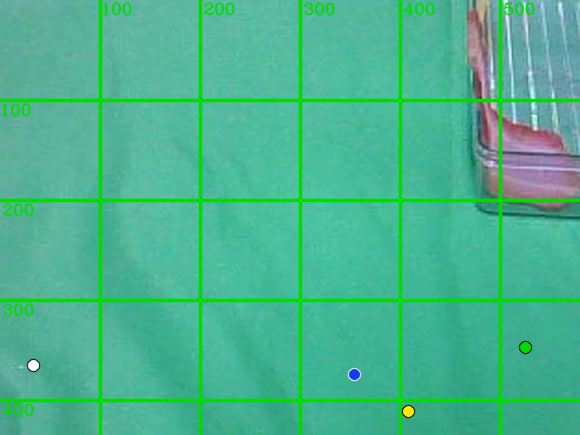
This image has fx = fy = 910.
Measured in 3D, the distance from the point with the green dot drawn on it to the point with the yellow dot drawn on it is 63 millimetres.
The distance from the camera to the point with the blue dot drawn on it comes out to 403 millimetres.
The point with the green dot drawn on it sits 409 millimetres from the camera.
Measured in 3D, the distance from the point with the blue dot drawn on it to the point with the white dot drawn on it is 140 millimetres.
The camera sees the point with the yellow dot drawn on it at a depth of 392 millimetres.
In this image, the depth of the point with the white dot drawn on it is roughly 413 millimetres.
